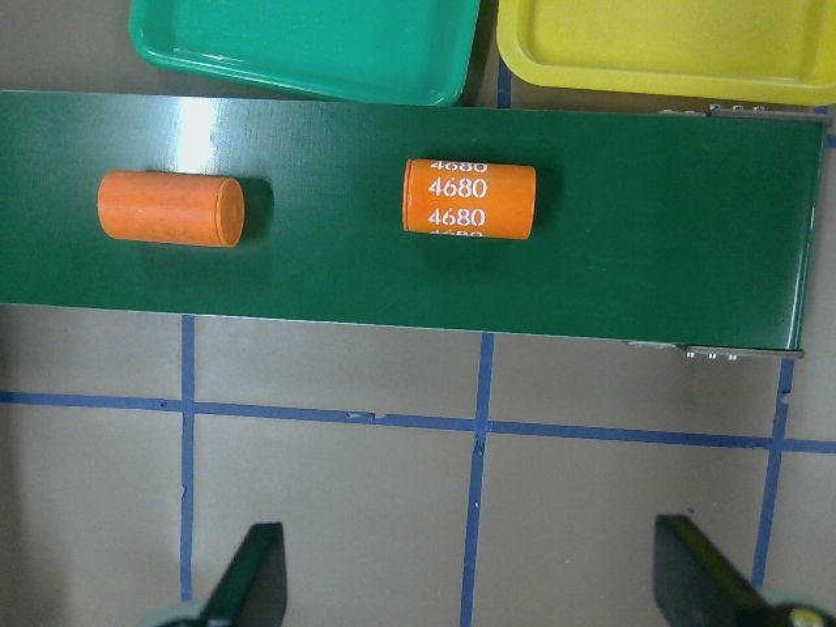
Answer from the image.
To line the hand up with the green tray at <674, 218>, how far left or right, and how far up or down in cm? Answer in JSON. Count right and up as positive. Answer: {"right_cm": 15, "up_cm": 9}
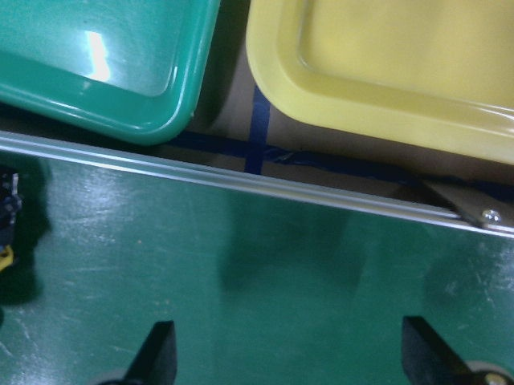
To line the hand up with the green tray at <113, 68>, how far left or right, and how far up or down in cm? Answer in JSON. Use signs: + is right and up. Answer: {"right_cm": -9, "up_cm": 12}
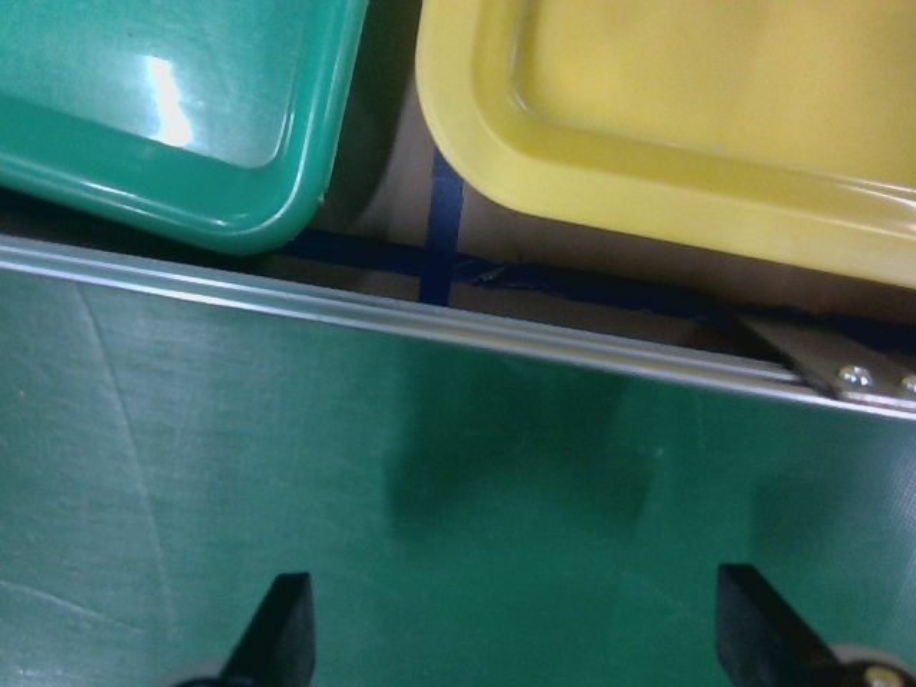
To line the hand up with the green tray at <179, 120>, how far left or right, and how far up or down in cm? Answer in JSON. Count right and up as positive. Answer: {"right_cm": -10, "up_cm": 12}
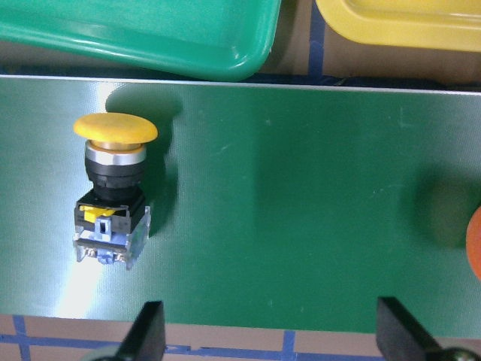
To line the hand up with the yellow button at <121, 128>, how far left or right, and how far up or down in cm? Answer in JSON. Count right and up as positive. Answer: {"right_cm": -7, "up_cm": 8}
